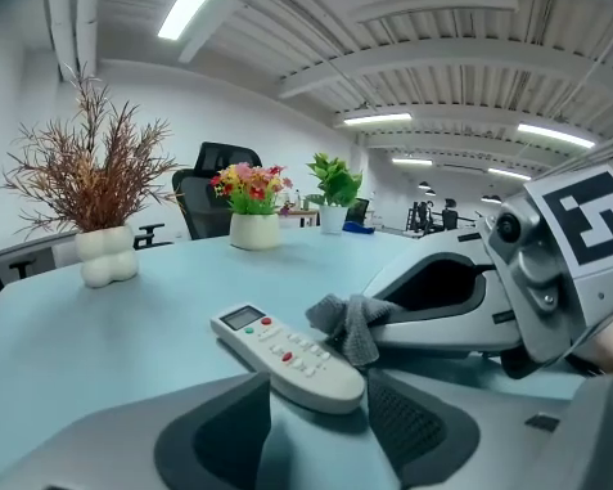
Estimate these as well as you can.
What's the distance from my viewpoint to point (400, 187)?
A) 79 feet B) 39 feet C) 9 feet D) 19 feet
D
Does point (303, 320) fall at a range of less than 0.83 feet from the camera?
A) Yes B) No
A
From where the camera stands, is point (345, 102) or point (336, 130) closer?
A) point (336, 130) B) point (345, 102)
B
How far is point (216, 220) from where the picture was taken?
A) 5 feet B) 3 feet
B
